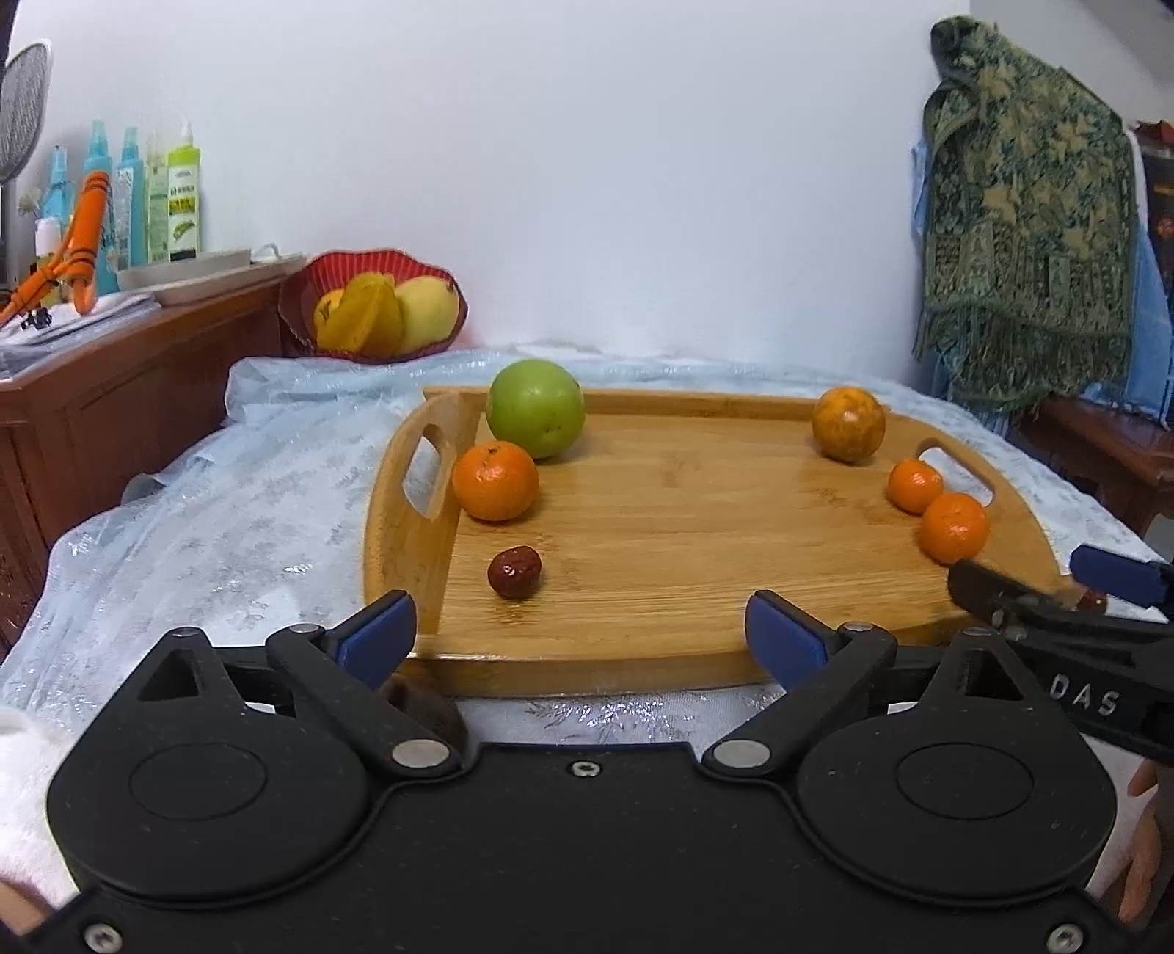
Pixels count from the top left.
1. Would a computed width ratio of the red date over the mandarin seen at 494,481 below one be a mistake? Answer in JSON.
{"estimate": "no"}
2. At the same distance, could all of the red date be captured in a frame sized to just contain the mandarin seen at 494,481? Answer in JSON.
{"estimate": "yes"}
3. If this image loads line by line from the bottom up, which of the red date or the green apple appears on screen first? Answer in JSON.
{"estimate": "the red date"}
